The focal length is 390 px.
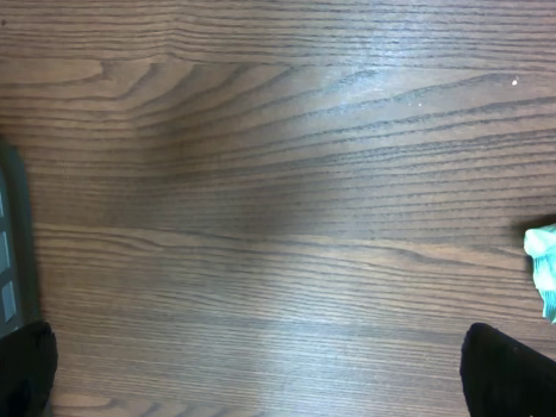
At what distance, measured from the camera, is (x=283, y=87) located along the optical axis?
26.3 cm

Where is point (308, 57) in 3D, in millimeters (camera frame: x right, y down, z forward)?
(20, -100, 258)

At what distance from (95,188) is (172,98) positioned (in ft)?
0.297

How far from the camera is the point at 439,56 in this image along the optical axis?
10.11 inches

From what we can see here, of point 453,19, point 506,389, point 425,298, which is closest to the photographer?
point 506,389

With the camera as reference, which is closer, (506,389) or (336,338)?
(506,389)

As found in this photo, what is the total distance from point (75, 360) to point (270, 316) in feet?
0.582

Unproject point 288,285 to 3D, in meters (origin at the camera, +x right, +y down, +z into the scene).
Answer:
(0.008, 0.060, 0.302)

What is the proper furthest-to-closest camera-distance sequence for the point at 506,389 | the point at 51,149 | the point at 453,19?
the point at 51,149 > the point at 453,19 > the point at 506,389

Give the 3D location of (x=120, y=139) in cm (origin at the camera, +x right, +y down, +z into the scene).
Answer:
(-11.4, -5.0, 27.3)

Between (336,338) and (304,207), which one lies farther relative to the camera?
(336,338)

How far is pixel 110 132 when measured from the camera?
0.272m

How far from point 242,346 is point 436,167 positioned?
20.3cm

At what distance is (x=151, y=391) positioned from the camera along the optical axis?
332 millimetres

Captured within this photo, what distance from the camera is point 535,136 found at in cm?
27.0

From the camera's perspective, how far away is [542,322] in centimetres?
30.7

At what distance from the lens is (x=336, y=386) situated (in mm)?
326

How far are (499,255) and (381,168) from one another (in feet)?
0.363

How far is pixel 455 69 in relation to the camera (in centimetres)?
25.9

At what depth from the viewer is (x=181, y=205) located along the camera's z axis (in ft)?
0.938

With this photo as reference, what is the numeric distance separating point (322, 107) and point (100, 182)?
0.171 m

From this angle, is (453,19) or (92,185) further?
(92,185)

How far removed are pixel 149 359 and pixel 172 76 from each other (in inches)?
9.08
